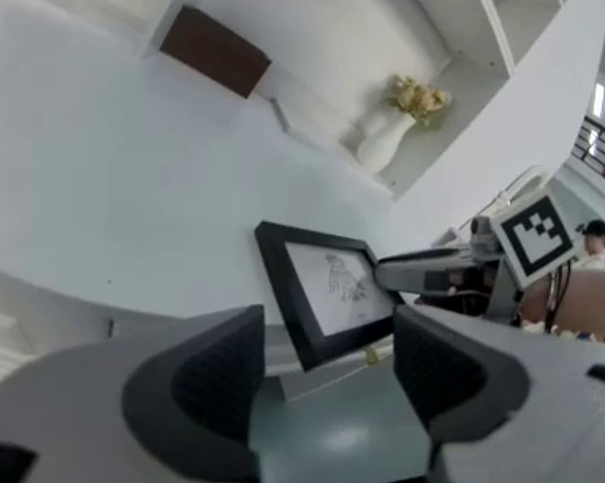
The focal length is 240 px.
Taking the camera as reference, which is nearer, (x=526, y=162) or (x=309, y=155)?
(x=309, y=155)

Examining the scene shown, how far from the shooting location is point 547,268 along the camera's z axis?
13.8 cm

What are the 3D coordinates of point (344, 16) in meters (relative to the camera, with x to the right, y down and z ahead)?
(0.091, -0.565, 0.431)

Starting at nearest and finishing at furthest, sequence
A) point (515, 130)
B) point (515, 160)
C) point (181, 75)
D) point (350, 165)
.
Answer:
1. point (181, 75)
2. point (350, 165)
3. point (515, 130)
4. point (515, 160)

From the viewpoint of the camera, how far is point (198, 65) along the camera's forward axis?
14.39 inches

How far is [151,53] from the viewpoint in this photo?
0.952ft

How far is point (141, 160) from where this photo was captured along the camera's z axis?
6.61 inches

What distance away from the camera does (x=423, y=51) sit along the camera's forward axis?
1.739 feet

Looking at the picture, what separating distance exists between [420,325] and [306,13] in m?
0.666

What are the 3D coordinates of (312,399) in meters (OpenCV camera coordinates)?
(0.026, 0.639, 0.914)

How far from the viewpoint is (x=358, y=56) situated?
1.713ft

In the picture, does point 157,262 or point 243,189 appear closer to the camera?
point 157,262

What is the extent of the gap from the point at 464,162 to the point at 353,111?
0.692 metres

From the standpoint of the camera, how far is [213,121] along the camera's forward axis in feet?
0.949

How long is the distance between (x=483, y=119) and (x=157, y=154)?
0.757 metres

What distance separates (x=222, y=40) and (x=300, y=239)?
411 millimetres

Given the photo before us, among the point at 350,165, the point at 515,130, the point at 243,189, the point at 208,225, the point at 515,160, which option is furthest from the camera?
the point at 515,160

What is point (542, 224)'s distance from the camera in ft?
0.456

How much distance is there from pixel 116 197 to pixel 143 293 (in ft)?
0.223

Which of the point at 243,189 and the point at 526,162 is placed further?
the point at 526,162

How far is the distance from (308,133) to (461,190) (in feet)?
3.508

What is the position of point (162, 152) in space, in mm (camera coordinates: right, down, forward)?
(-126, -73, 190)

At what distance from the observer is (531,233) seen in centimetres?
14.4
